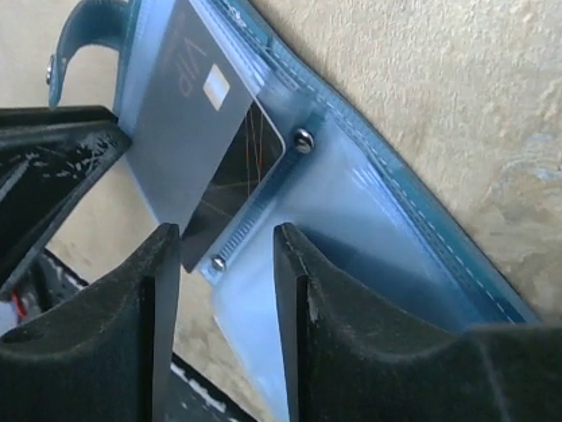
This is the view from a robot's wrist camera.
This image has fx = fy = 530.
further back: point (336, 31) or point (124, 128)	point (124, 128)
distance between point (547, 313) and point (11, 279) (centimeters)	16.4
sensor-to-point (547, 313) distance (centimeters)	10.9
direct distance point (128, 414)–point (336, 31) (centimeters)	9.0
